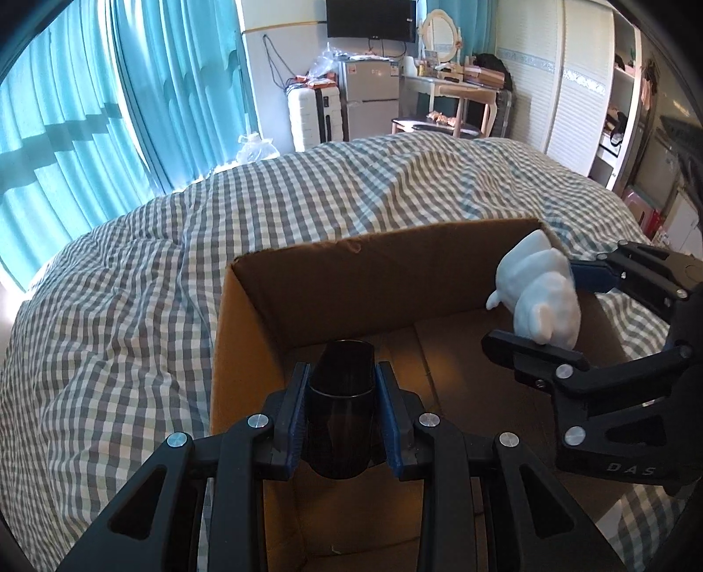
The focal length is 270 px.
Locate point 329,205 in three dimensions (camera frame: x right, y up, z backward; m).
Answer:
(-0.015, 0.124, -0.333)

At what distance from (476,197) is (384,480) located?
353 mm

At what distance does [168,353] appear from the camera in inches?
8.40

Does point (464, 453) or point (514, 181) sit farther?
point (514, 181)

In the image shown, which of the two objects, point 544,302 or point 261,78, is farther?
point 261,78

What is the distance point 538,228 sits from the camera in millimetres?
153

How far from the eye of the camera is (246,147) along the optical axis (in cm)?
127.7

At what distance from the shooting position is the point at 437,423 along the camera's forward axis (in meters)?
0.072

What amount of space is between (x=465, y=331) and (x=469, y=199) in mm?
206

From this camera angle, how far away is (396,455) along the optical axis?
0.065 metres

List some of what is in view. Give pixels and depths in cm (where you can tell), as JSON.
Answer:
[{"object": "round mirror", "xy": [441, 37]}, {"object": "white suitcase", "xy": [314, 115], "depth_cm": 136.8}, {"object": "small fridge", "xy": [369, 99], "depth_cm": 140.8}, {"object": "open cardboard box", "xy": [351, 281], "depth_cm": 17.2}]

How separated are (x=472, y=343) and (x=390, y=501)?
14.6cm

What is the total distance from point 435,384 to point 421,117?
5.712ft

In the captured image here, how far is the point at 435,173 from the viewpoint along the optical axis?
0.367m

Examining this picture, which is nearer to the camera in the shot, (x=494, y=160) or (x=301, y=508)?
(x=301, y=508)

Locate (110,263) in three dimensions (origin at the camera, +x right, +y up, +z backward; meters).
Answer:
(-0.354, 0.059, -0.300)

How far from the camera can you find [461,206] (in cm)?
31.7

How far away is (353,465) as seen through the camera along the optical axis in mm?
100
